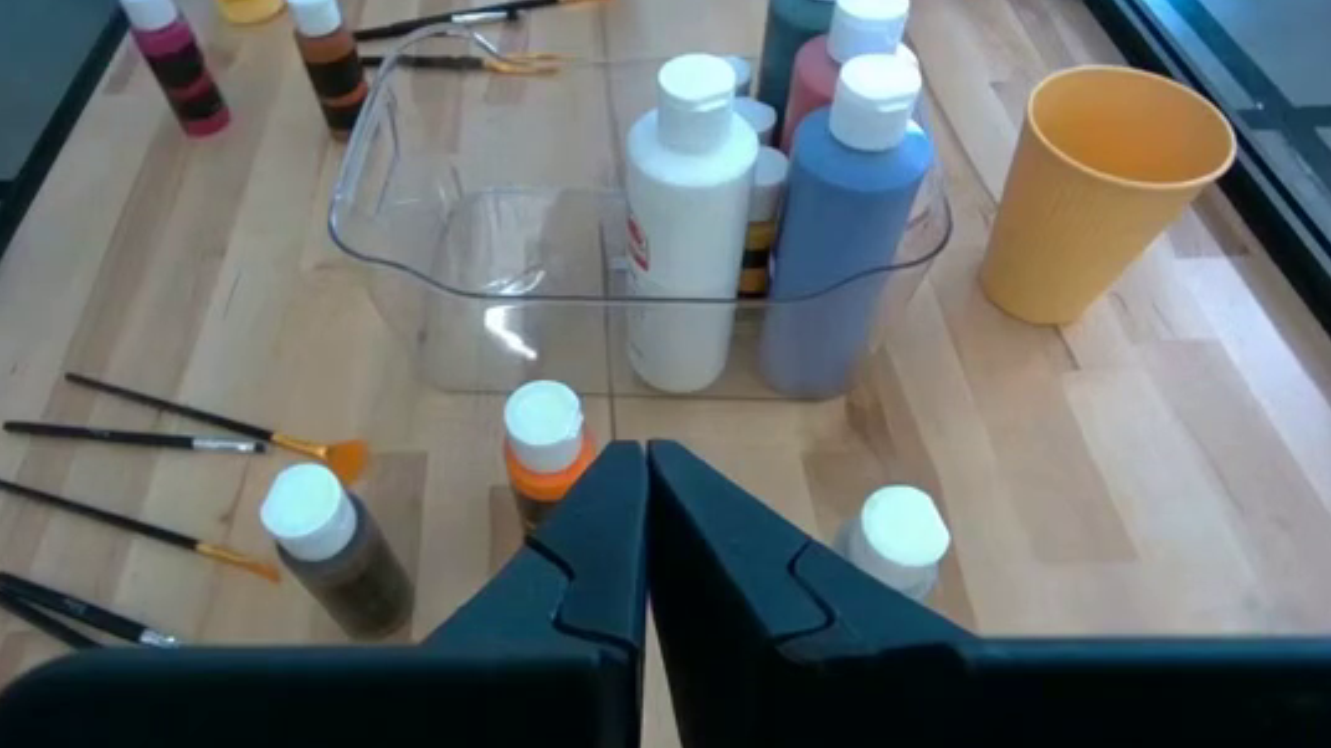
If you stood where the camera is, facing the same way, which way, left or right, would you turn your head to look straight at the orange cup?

right

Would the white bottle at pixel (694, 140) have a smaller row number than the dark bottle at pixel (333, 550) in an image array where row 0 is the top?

yes

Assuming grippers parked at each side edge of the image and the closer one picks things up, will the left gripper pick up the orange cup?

no

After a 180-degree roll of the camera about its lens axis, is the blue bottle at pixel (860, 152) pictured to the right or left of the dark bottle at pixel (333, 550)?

left

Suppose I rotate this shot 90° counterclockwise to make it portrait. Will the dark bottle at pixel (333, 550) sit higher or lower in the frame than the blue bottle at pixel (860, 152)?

lower

